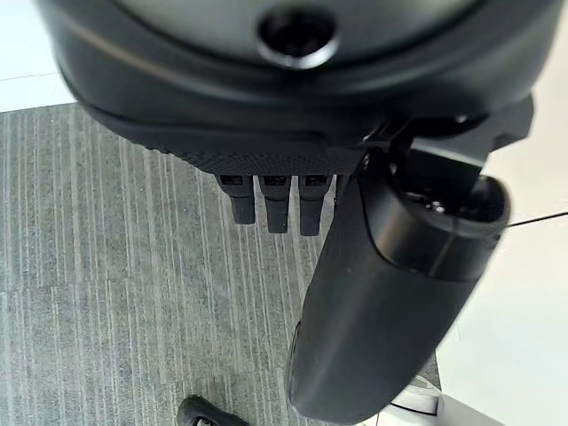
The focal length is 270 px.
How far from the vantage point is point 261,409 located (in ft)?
1.793

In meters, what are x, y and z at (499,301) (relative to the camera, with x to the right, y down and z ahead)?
(0.277, 0.105, 0.367)

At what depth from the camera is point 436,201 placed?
6.0 cm

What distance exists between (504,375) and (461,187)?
0.459 m

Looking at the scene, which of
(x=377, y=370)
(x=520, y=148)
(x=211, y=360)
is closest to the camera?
(x=377, y=370)

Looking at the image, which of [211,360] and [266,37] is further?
[211,360]

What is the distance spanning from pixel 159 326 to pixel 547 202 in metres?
0.650

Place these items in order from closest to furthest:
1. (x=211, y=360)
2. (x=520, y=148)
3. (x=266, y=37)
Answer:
(x=266, y=37)
(x=520, y=148)
(x=211, y=360)

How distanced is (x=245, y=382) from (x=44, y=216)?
0.533m

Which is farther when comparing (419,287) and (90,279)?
(90,279)

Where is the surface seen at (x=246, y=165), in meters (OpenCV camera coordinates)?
(-0.015, -0.018, 0.080)

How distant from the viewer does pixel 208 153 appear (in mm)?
71

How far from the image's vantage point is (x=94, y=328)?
0.544 m

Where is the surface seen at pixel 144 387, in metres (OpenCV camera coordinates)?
(-0.308, 0.329, 0.543)

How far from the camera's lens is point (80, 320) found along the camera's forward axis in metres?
0.542

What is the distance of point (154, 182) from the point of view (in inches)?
22.38

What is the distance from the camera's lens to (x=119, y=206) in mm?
558

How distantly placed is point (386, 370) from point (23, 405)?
79.6cm

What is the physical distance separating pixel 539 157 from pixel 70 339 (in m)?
0.821

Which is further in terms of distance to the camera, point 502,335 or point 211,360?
point 211,360

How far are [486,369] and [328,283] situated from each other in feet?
1.582

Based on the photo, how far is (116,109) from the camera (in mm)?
55

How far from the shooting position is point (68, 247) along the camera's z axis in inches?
21.54
